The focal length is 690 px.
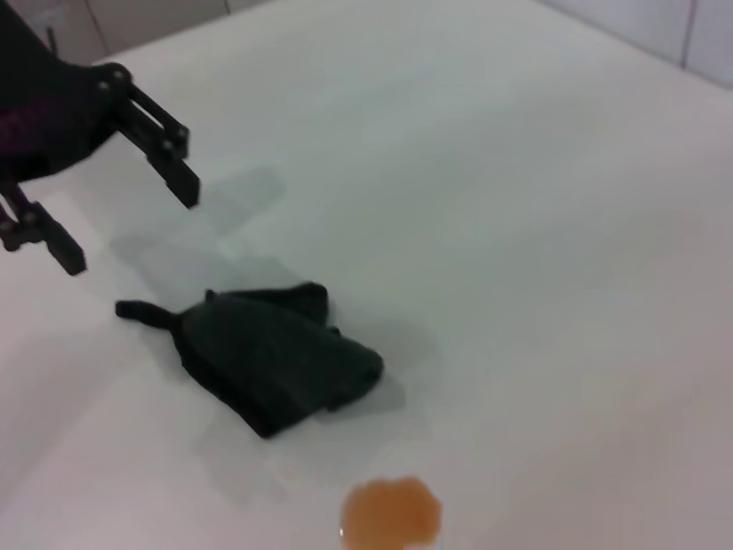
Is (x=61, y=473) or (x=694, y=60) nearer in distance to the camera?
(x=61, y=473)

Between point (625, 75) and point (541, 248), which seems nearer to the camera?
point (541, 248)

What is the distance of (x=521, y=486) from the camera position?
0.317m

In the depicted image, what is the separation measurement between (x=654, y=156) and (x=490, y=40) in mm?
214

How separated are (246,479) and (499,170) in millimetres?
273

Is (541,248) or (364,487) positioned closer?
(364,487)

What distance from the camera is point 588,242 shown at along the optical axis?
42.3 centimetres

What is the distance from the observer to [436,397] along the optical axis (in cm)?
35.7

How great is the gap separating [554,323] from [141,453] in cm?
22.9

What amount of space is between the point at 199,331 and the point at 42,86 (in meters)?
0.146

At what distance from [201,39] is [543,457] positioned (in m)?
0.553

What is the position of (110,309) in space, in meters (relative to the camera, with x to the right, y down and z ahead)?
(-0.166, 0.021, 0.440)

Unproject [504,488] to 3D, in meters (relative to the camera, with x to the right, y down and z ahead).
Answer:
(0.059, 0.096, 0.317)

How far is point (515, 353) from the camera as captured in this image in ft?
1.216

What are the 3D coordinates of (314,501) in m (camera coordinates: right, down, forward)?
(-0.028, 0.105, 0.327)

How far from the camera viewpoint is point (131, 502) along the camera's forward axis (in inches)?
13.41

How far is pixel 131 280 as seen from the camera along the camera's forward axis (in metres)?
0.457

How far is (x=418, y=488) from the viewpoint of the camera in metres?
0.323

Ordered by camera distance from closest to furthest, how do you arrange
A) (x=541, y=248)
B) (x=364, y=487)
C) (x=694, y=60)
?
(x=364, y=487), (x=541, y=248), (x=694, y=60)

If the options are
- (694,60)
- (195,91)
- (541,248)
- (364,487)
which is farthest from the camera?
(195,91)

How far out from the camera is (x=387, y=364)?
1.235 feet

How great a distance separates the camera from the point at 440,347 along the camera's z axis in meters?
0.380

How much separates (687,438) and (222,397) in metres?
0.230
